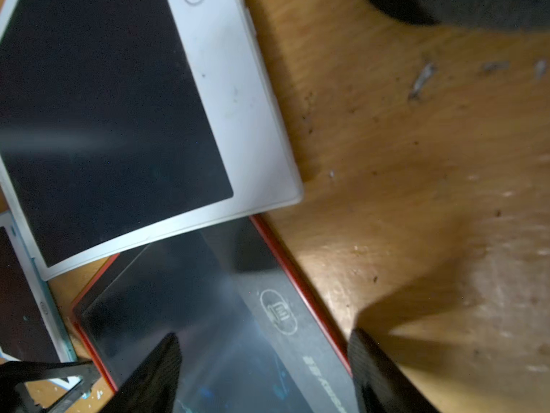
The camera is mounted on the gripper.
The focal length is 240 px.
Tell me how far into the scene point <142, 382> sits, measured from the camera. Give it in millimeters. 68
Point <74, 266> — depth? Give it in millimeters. 164
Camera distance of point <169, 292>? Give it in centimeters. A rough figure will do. 13
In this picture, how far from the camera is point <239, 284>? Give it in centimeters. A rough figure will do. 11
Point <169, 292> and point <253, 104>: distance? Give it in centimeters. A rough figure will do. 10
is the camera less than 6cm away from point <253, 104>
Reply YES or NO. NO
